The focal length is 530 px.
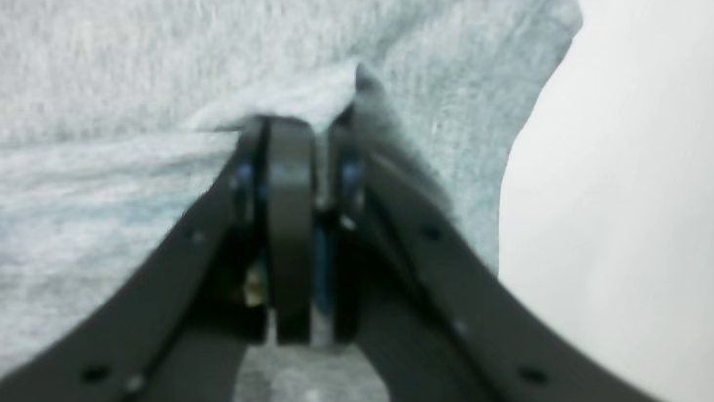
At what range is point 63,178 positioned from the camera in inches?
5.52

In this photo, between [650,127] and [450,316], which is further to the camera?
[650,127]

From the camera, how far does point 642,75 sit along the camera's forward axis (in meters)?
0.180

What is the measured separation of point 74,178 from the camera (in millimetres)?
140

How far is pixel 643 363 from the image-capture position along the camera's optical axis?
193 millimetres

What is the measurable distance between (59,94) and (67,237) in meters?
0.039

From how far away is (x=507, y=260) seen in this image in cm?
17.9

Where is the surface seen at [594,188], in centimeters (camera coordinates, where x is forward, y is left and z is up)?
(18.1, -8.0, 0.4)

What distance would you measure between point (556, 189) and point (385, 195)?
10.4 centimetres

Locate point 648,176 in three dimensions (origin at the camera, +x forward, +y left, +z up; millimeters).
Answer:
(184, -99, 8)

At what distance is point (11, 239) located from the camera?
141 millimetres

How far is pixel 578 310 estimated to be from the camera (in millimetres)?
186

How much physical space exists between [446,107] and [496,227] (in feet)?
0.145

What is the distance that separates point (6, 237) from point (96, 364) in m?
0.104

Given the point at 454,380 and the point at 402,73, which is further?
the point at 402,73

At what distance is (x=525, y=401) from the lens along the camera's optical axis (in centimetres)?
5.6

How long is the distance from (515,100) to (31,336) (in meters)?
0.154

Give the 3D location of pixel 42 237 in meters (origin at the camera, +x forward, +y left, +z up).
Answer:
(0.141, 0.085, -0.010)

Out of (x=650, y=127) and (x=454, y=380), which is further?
(x=650, y=127)

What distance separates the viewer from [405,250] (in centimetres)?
8.2

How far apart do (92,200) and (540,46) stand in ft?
0.439
